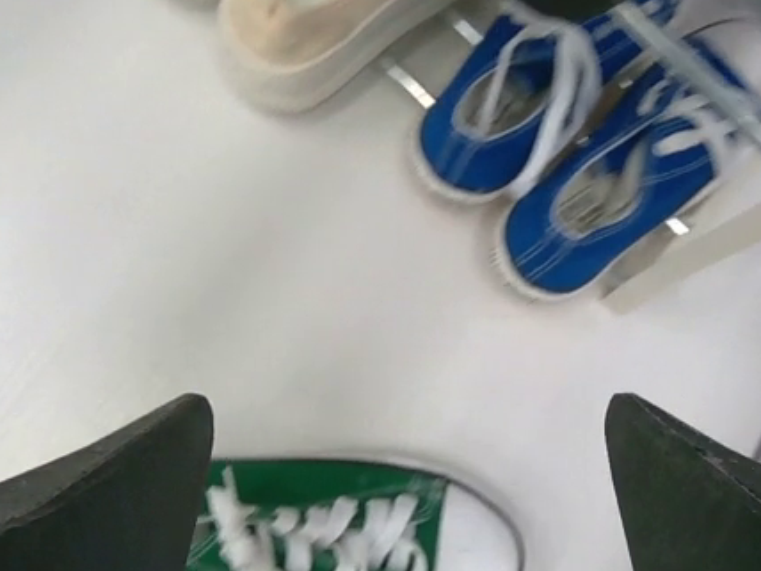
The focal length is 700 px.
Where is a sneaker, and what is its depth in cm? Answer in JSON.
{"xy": [521, 96], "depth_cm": 39.2}
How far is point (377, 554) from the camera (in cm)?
34.9
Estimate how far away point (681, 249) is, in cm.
38.2
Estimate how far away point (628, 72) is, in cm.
41.6
